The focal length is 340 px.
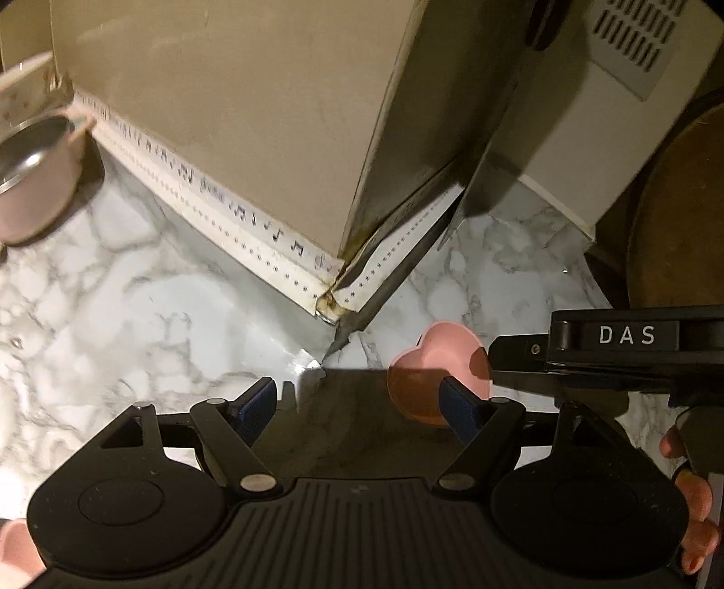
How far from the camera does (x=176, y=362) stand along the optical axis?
18.5 cm

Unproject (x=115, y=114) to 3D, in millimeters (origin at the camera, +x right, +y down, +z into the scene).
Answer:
(-204, -157, 198)

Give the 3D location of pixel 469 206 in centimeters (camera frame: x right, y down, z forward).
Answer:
(11.6, -9.9, 33.0)

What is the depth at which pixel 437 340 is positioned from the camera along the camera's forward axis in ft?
0.719

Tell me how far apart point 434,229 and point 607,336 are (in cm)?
17.9

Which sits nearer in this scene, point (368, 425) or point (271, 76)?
point (271, 76)

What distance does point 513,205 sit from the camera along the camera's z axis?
1.035 ft

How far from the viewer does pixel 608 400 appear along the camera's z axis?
24.7 centimetres

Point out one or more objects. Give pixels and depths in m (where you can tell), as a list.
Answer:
- round wooden board [679, 217]
- marble counter [136, 294]: 0.200 m
- patterned trim strip [205, 191]: 0.182 m
- small pink heart-shaped bowl [435, 363]: 0.217 m
- white appliance [602, 103]: 0.201 m

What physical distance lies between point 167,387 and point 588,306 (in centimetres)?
39.0

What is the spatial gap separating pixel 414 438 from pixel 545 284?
0.692 feet

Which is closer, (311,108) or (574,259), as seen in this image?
(311,108)

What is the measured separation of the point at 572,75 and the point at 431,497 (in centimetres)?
32.4

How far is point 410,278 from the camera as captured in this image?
262 mm

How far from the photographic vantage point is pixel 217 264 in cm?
20.2

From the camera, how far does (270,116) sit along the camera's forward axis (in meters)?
0.120

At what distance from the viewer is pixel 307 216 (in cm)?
15.0

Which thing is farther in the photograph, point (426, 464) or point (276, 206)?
point (426, 464)
